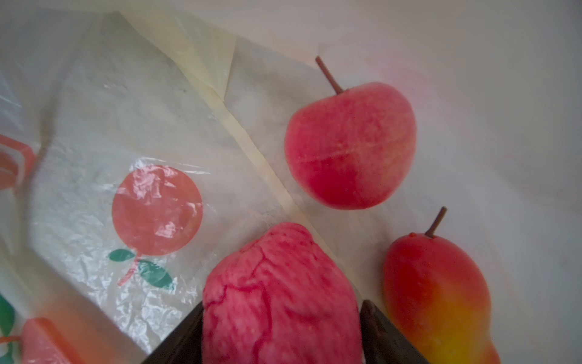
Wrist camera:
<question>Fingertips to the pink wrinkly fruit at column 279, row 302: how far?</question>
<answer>33 millimeters.</answer>
